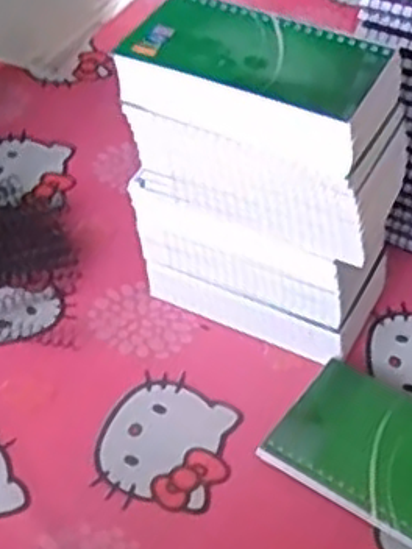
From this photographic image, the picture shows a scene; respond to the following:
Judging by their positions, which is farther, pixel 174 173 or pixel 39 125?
pixel 39 125

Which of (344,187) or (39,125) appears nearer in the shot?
(344,187)

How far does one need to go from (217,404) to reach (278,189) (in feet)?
0.435

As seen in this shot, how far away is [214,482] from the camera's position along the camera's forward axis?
50.1 centimetres

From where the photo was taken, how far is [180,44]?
49.0cm

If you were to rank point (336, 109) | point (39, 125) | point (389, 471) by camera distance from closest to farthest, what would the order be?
point (336, 109)
point (389, 471)
point (39, 125)

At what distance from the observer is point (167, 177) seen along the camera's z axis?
1.717 ft

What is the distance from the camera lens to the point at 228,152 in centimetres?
49.5

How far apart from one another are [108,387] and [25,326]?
0.073 meters

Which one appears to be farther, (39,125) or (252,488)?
(39,125)

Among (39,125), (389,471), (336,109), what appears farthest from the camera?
(39,125)

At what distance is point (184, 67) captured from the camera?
0.475 meters

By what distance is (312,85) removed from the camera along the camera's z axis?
18.44 inches

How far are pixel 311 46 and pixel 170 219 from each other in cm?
12.9

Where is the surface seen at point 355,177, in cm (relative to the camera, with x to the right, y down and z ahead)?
(7.6, -4.9, 47.2)

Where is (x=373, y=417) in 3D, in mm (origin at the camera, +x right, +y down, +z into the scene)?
(95, 81, 523)

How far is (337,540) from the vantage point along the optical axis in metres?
0.478

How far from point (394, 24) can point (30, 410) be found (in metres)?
0.305

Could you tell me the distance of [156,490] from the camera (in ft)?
1.631

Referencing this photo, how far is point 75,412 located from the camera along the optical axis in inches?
20.88

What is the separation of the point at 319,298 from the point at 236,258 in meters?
0.055

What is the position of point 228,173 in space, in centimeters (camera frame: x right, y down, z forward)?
(1.2, -5.4, 50.5)

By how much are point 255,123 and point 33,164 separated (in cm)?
27.3
